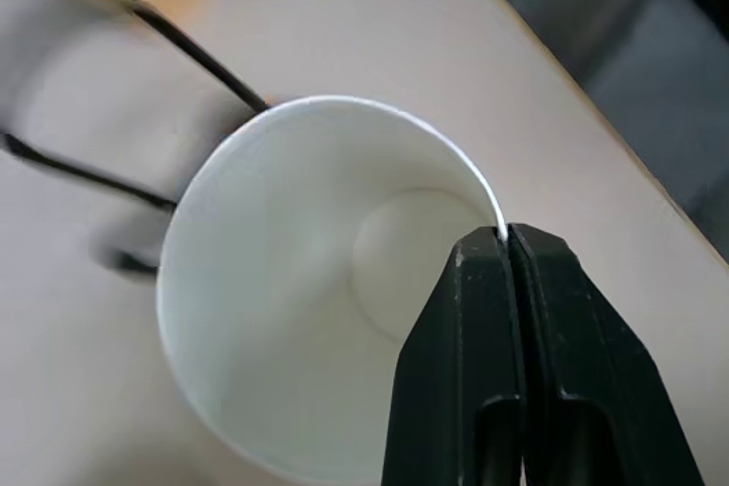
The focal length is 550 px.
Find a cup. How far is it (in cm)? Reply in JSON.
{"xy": [314, 231], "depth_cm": 15.5}
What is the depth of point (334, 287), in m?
0.17
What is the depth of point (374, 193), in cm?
16.0
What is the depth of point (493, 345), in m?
0.06
